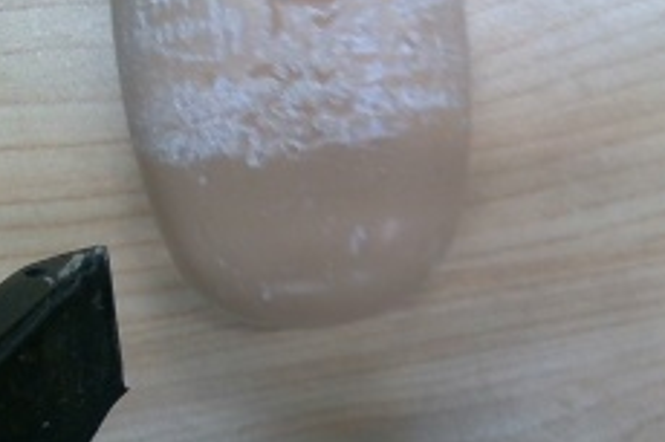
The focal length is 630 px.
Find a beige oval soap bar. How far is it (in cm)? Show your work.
Location: (290, 24)
Edges: (131, 121), (466, 121)
Size in the image = 466 - 131 = 335 px
Real size ≈ 5.3 cm
Depth = focal length × real size / size in the image = 630 × 5.3 / 335 = 10.0 cm
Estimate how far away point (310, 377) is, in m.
0.132
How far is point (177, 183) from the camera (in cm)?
9.9
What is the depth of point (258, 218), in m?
0.098
